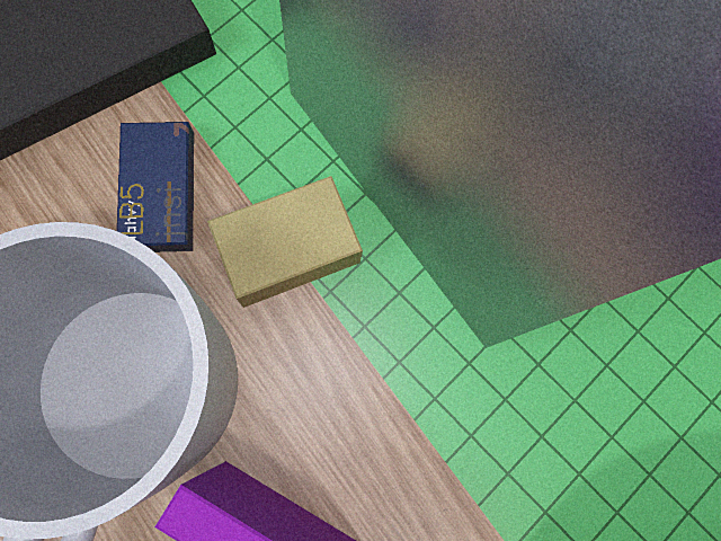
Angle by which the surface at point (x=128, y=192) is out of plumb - 90 deg
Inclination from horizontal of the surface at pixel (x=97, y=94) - 90 deg
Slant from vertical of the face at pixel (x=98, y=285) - 3 deg
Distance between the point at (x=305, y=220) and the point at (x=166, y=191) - 2 in
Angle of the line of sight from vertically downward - 13 deg
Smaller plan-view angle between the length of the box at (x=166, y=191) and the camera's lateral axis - 87 deg
